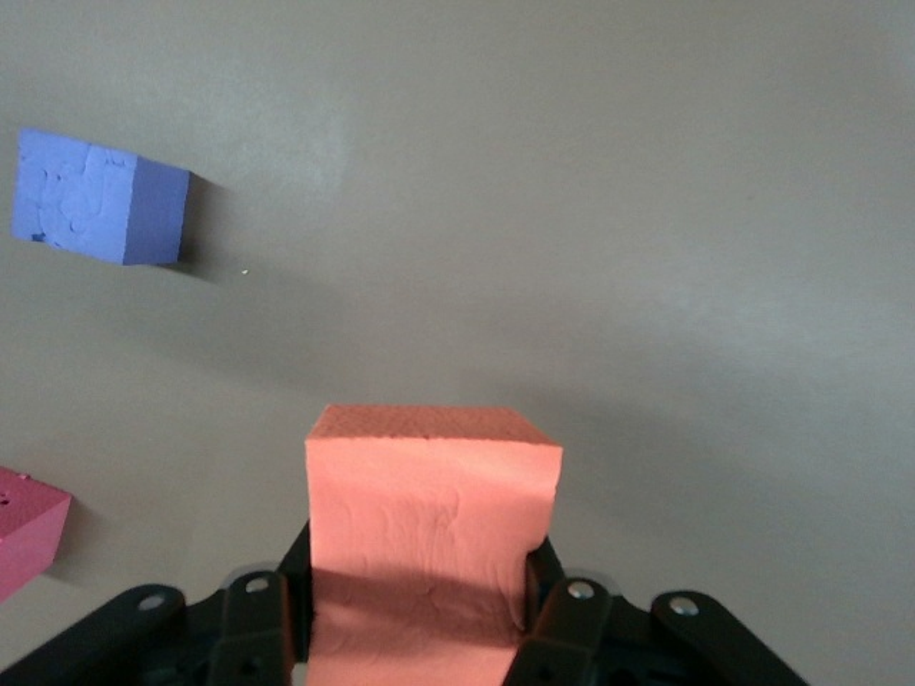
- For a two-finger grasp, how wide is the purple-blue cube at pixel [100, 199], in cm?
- 5.8cm
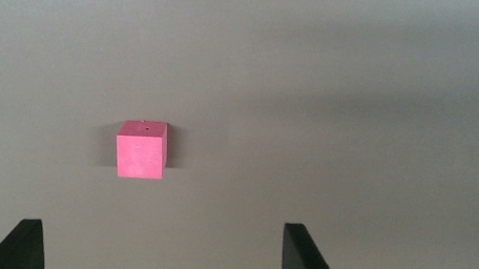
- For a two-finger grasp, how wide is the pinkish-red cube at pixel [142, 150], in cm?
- 6.6cm
